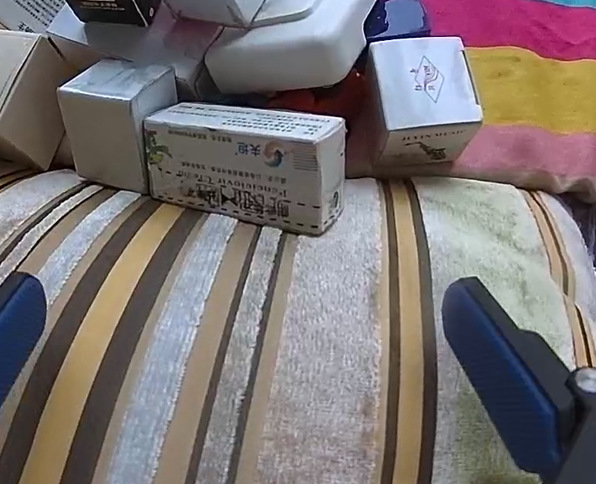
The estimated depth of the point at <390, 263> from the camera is 15cm.
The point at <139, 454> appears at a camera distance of 10cm.
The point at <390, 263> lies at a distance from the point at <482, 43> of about 15cm.
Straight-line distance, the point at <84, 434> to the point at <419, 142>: 16cm.
